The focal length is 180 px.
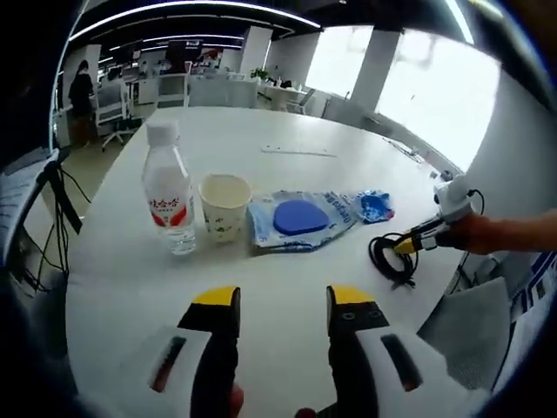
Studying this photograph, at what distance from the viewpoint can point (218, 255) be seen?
24.6 centimetres

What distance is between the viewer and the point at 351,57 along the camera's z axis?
262.9 centimetres

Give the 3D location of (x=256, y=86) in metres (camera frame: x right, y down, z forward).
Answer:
(-0.187, -0.820, 1.031)

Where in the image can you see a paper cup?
(224, 206)

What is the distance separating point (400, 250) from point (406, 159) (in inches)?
44.52

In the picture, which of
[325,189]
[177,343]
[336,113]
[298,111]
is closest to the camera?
[177,343]

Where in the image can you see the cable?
(392, 257)

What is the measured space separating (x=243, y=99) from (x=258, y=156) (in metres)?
0.782

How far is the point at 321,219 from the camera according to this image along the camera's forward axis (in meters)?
0.345

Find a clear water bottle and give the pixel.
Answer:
[170,200]

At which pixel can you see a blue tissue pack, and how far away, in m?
[376,206], 0.434 m

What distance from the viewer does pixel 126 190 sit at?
281mm

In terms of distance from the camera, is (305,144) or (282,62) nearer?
(305,144)

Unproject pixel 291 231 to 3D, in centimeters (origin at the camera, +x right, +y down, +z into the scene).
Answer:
(1.3, 3.6, 30.1)

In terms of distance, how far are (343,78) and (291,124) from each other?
334.5cm

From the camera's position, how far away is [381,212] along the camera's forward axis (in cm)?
42.7

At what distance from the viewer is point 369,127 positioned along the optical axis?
83.23 inches

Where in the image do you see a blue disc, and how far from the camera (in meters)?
[300, 219], 0.327 meters

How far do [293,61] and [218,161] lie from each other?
575.8 centimetres

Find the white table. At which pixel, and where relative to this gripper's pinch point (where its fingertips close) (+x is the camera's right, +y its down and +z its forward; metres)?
[287, 131], offset (0.018, -0.391, 0.632)

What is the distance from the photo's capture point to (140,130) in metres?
0.506

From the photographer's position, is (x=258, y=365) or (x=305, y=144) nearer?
(x=258, y=365)

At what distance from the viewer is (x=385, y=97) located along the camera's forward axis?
2293mm
